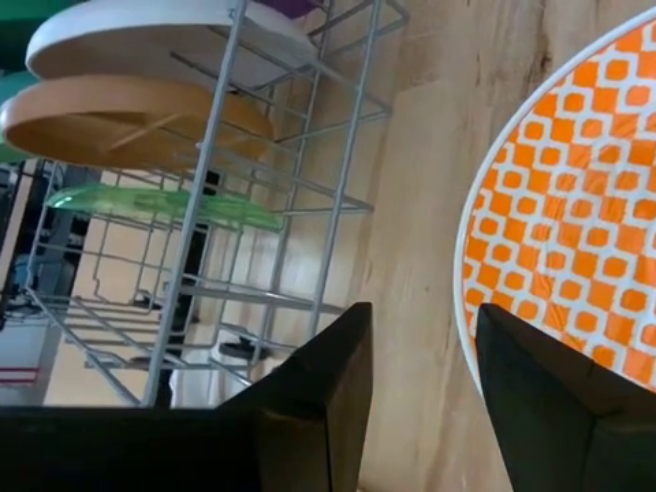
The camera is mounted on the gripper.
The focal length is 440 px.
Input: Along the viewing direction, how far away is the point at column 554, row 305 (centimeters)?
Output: ~20 centimeters
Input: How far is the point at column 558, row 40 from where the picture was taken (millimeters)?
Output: ~249 millimeters
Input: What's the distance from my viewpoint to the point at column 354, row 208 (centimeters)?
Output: ~36 centimeters
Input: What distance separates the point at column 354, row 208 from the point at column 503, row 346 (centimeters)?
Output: ~29 centimeters
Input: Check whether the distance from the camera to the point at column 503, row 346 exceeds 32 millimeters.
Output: Yes
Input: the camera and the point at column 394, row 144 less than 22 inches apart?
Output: Yes
